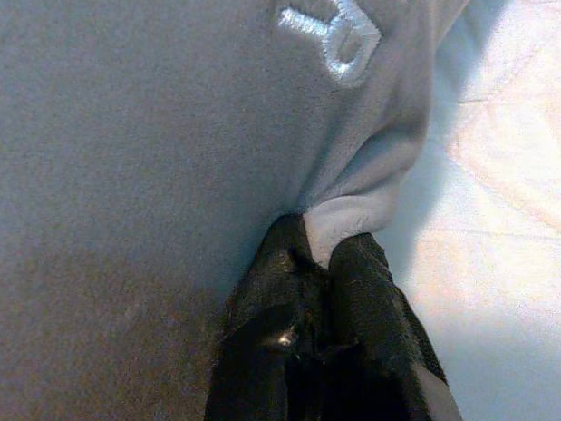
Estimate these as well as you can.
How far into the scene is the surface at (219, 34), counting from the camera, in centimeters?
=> Approximately 6.5 cm
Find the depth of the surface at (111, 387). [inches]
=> Approximately 2.6 in
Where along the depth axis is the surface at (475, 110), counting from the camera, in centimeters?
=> Approximately 15.9 cm
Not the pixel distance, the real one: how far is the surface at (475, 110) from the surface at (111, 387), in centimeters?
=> Approximately 16.7 cm
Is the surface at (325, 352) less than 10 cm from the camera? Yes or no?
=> Yes
